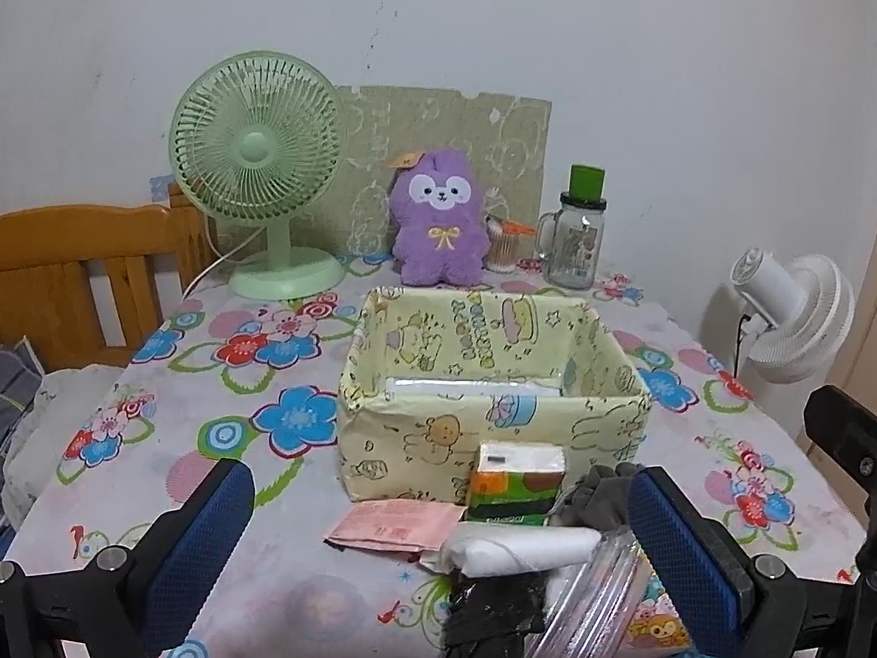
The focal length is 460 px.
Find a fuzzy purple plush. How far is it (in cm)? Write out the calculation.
Location: (441, 221)
Opposite edges: (396, 222), (482, 215)
Apparent size = √((482 - 396)² + (222 - 215)²) = 86 px
True size ≈ 12.6 cm
Depth = focal length × true size / apparent size = 460 × 12.6 / 86 = 67.4 cm
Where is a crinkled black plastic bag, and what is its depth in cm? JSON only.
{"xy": [486, 653], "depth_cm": 18.0}
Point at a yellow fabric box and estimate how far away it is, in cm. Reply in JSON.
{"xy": [493, 402], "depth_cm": 25.3}
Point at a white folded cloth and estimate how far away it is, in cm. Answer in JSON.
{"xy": [523, 549], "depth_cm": 19.1}
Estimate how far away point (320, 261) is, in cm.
64.9
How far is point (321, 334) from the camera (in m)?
0.51
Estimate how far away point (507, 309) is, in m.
0.39
